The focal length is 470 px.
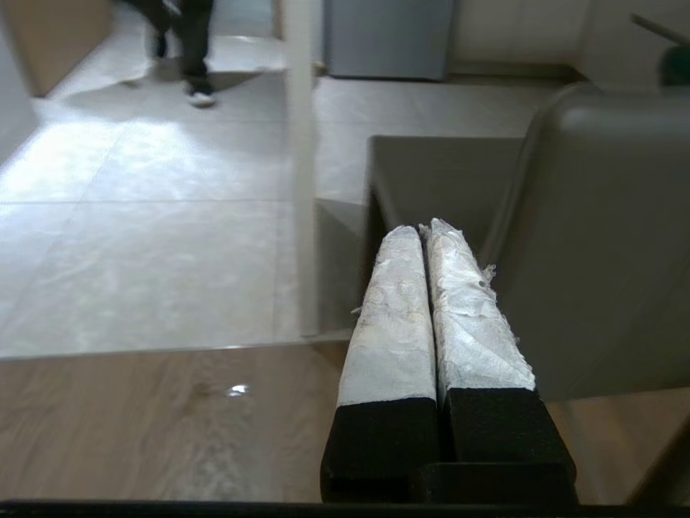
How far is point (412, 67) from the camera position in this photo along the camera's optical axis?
96.02 inches

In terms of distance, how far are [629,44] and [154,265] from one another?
2.228 meters

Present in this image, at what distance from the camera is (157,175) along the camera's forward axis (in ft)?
5.342

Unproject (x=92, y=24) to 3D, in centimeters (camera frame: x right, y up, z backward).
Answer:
(-129.9, 121.2, -249.1)

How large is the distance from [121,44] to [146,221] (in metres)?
1.679

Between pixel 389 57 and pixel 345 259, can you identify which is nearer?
pixel 345 259

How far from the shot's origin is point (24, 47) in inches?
76.55

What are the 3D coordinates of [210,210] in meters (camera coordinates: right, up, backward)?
(-0.416, 0.152, -1.493)

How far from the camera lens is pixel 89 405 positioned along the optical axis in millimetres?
967

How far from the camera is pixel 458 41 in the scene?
2.450 meters

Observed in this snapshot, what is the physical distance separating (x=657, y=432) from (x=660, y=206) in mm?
964

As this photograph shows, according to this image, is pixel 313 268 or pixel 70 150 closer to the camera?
pixel 313 268

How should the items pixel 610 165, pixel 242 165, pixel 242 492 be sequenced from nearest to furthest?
1. pixel 610 165
2. pixel 242 492
3. pixel 242 165

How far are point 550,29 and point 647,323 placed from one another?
2624 mm

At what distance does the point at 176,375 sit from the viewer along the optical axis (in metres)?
1.028

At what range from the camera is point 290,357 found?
1075 millimetres

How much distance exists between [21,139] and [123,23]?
154.6 centimetres

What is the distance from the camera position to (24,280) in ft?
4.000

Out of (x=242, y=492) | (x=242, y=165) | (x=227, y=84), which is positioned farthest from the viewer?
(x=227, y=84)

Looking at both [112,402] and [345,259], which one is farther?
[345,259]

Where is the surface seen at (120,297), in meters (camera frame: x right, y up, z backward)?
(-0.554, -0.095, -1.190)

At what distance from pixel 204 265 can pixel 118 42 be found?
1.993 metres

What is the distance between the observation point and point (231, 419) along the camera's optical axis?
95.4 cm
